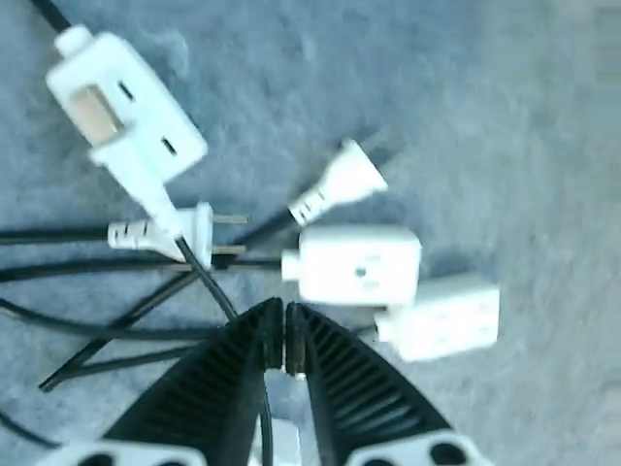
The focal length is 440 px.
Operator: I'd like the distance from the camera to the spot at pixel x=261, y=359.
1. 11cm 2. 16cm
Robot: 1
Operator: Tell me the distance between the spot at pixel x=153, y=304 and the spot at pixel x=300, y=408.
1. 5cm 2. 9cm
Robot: 2
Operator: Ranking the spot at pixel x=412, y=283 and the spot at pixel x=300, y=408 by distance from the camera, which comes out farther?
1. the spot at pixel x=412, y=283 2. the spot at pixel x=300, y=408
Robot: 2
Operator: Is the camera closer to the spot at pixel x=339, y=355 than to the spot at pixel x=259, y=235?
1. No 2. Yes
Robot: 2
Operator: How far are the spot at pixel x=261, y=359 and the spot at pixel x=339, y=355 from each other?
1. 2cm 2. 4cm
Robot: 1
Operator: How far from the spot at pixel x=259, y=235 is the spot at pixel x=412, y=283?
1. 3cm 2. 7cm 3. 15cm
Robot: 2
